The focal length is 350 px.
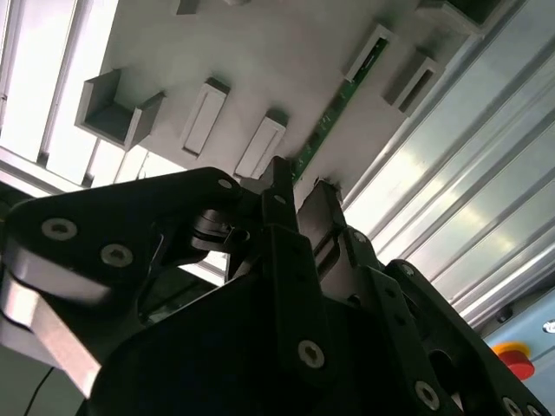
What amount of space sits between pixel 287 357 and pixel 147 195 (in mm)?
56

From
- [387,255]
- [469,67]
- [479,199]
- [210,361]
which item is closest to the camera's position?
[210,361]

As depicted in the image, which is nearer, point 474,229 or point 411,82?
point 411,82

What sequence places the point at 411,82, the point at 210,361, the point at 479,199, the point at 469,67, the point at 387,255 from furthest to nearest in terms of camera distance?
the point at 387,255
the point at 479,199
the point at 469,67
the point at 411,82
the point at 210,361

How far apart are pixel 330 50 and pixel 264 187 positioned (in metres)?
0.142

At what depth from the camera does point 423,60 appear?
208 mm

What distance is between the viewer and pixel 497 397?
3.09 inches

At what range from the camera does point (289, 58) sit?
22.9cm

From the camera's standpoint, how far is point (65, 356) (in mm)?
66

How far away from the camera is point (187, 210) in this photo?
98 millimetres

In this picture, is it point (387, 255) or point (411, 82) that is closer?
point (411, 82)

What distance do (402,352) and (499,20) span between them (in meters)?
0.239

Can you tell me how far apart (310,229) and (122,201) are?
8.0cm

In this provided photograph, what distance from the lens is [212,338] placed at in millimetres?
67

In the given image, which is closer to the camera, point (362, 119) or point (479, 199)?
point (362, 119)

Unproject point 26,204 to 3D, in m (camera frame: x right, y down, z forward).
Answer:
(-0.053, 0.000, 0.072)

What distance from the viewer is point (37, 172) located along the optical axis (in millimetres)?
296

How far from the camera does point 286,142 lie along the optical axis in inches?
10.20

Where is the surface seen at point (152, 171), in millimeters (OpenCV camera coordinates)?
(-105, -29, 290)

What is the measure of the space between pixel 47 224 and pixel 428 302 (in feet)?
0.347

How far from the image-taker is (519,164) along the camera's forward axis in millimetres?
266

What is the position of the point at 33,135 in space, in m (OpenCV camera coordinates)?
(-0.200, -0.057, 0.279)

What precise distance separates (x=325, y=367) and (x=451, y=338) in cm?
5.4
